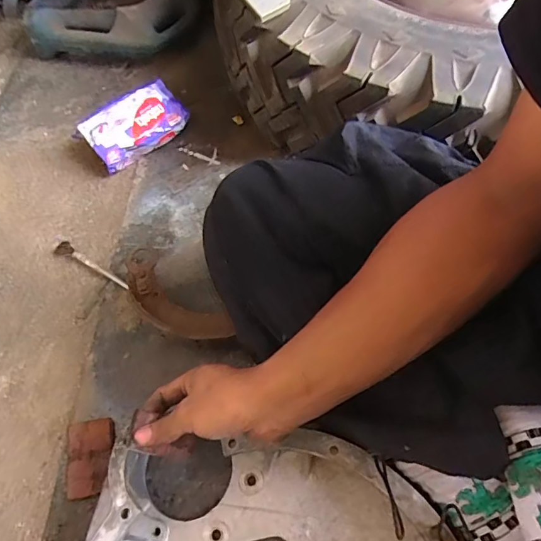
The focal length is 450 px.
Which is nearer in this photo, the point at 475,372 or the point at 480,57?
the point at 475,372

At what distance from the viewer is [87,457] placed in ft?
1.622

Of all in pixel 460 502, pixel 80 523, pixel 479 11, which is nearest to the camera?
pixel 460 502

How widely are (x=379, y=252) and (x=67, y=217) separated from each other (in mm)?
501

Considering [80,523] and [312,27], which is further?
[312,27]

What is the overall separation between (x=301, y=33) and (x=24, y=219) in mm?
474

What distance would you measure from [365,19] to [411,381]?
40.9 cm

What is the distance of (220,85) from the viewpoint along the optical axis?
0.795 m

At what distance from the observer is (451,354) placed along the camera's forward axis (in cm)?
39.8

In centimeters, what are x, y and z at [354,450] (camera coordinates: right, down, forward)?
(7.9, 16.9, 42.2)

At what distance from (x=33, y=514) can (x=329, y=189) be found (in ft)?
1.499

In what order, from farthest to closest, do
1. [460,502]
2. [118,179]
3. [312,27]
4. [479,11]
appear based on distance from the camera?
[118,179]
[479,11]
[312,27]
[460,502]

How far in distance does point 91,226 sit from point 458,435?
0.546 m

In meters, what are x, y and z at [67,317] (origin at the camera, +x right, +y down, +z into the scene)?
(-0.267, 0.062, 0.588)

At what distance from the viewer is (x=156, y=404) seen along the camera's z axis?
0.414m

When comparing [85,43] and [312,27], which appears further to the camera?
[85,43]

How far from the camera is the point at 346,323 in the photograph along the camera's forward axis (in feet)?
1.124

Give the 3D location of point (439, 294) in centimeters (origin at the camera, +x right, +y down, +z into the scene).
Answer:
(12.6, 1.8, 33.4)

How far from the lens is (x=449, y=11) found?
1.944 ft

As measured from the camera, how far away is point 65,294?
1.987 feet

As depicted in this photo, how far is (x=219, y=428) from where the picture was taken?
0.356m

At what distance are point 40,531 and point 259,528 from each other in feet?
0.751

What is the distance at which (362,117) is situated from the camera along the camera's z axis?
513 millimetres
